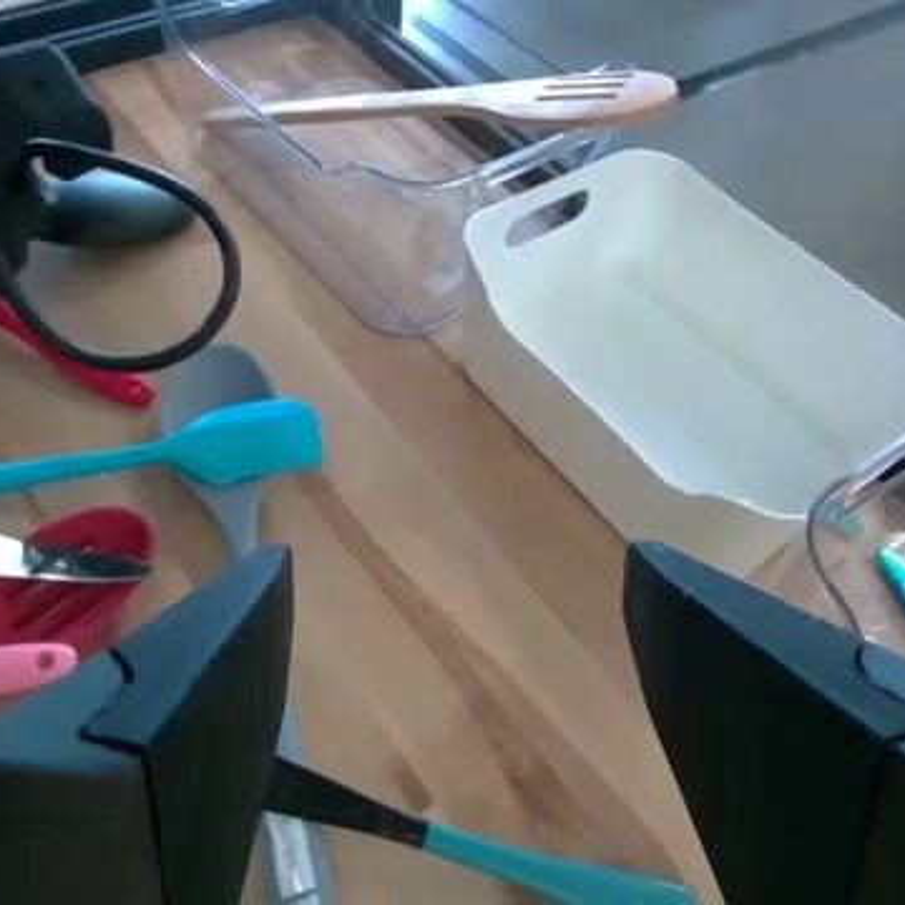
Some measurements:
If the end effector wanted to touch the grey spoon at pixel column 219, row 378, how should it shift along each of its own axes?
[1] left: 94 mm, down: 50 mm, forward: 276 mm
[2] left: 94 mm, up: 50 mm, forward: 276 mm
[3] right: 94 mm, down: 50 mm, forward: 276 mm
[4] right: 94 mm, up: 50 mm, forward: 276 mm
[1]
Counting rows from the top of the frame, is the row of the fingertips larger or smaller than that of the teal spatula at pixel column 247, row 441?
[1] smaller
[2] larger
[2]
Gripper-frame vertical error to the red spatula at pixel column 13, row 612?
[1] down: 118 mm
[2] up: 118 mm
[1]
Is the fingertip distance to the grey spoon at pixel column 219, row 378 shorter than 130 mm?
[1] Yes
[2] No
[2]
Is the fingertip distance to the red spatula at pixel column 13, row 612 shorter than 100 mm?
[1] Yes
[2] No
[2]
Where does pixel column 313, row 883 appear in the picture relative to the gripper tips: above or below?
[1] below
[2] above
[1]
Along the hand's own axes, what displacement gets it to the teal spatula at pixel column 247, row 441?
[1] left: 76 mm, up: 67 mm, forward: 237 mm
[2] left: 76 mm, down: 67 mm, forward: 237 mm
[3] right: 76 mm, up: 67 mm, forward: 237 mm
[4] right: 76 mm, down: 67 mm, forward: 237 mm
[2]
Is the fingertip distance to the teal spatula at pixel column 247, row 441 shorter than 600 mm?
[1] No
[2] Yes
[2]
